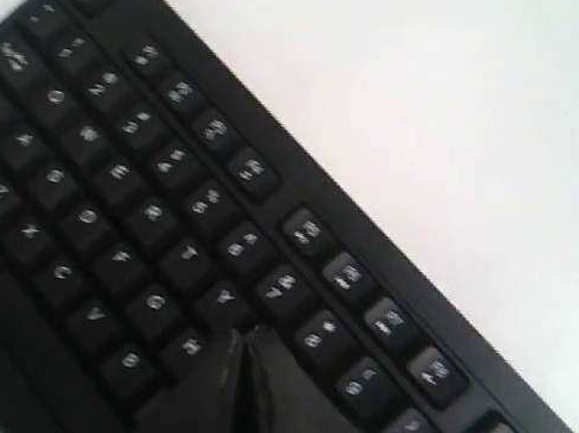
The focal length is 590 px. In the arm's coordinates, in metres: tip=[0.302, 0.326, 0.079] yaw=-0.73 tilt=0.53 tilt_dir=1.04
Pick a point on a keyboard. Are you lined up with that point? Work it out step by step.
Keyboard: at (88, 206)
Spot straight below the gripper: (264, 371)
Error right in the picture ≈ -0.061 m
Error up in the picture ≈ 0.057 m
Picture right, in the arm's axes = (cos(yaw), sin(yaw)) = (cos(-0.73), sin(-0.73)) = (0.745, -0.667)
Picture up, in the arm's axes = (-sin(yaw), cos(yaw)) = (0.667, 0.745)
Move = error right × picture right + error up × picture up = -0.061 × (0.745, -0.667) + 0.057 × (0.667, 0.745) = (-0.007, 0.083) m
Target = tip + move = (0.302, 0.326) + (-0.007, 0.083) = (0.295, 0.409) m
Length of the move = √((-0.007)² + 0.083²) = 0.083 m
Lined up (within 0.02 m)? 0.083 ≥ 0.02, so no
